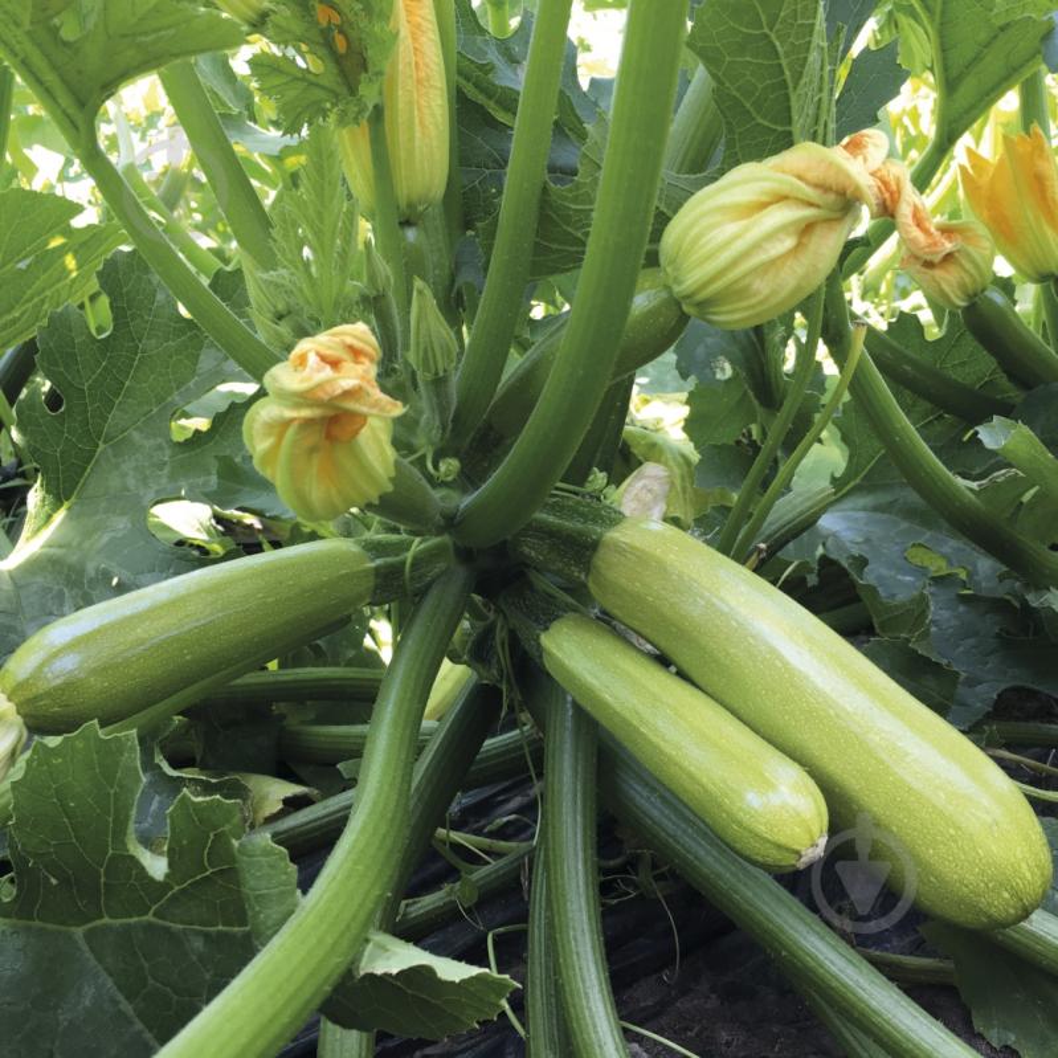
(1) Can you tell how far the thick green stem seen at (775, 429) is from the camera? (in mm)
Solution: roughly 818 millimetres
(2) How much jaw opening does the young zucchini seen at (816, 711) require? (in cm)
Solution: roughly 4.4 centimetres
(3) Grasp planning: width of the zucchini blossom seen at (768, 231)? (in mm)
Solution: roughly 53 millimetres
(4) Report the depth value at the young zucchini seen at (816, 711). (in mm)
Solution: roughly 661 millimetres
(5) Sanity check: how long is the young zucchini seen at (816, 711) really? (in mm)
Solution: roughly 226 millimetres
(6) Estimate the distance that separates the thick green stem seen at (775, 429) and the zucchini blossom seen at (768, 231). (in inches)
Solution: roughly 6.4 inches
